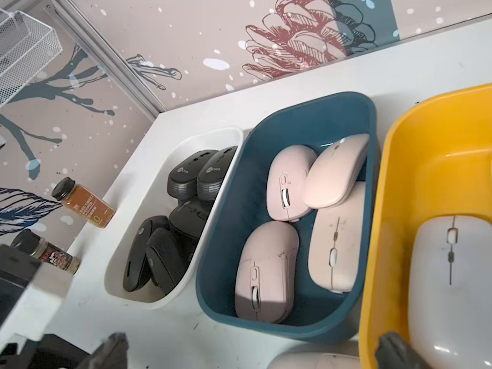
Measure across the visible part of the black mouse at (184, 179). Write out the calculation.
Actual size ≈ 7.5 cm
Opposite edges: (176, 198), (197, 152)
Size in the image = √((197 - 176)² + (198 - 152)²) = 51 px
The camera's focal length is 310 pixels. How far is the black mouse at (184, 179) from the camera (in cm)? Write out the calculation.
Depth = focal length · actual size / size in the image = 310 · 7.5 / 51 = 45.6 cm
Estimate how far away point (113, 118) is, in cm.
80.2
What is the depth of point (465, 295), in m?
0.210
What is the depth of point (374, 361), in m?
0.187
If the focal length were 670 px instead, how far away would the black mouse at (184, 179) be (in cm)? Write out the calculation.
Depth = focal length · actual size / size in the image = 670 · 7.5 / 51 = 98.5 cm
